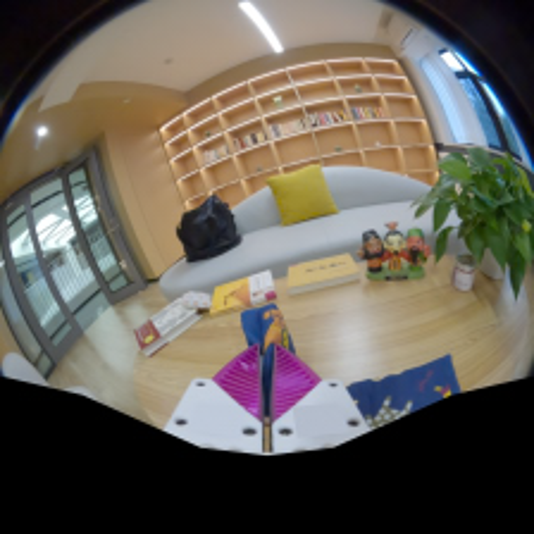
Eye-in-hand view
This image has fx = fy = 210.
Operator: Is the 70 centimetres opening of the gripper too small for the black bag seen at (208,230)?
[A] Yes
[B] No
Robot: B
Operator: If the black bag seen at (208,230) were picked up and set down at the yellow cushion seen at (303,194), which way would it have moved across the image: left or right?
[A] left
[B] right
Robot: B
